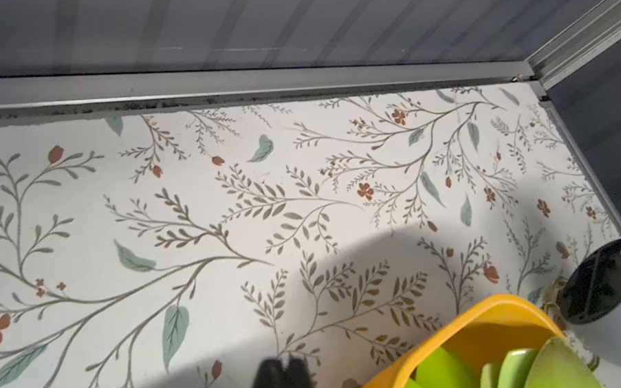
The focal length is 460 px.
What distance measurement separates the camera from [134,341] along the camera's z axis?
0.26 meters

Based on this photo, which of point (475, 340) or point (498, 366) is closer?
point (498, 366)

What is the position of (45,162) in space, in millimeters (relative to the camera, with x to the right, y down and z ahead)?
(-158, -18, 267)

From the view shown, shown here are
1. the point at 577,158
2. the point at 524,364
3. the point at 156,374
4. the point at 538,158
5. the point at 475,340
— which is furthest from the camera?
the point at 577,158

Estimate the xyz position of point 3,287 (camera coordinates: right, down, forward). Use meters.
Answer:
(-0.159, 0.044, 0.237)

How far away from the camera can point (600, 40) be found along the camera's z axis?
0.58 m

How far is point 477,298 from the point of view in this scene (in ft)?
1.29

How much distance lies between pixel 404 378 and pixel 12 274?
0.684ft

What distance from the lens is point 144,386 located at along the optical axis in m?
0.26

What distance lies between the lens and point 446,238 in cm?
40.3

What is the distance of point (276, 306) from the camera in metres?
0.31

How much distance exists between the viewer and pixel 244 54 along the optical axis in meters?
0.38

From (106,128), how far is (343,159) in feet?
0.60

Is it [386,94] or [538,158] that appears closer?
[386,94]

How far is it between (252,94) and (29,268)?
0.20 m

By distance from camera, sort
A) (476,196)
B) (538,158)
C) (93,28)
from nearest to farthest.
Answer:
(93,28) < (476,196) < (538,158)

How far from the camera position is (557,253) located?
1.522ft

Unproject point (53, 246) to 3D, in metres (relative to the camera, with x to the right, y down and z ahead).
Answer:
(-0.143, 0.026, 0.255)

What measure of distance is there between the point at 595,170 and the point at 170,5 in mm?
573

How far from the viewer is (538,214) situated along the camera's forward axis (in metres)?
0.47

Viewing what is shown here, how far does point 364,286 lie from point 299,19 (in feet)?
0.65

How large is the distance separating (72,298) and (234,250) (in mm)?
98

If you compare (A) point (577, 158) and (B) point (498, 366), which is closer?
(B) point (498, 366)
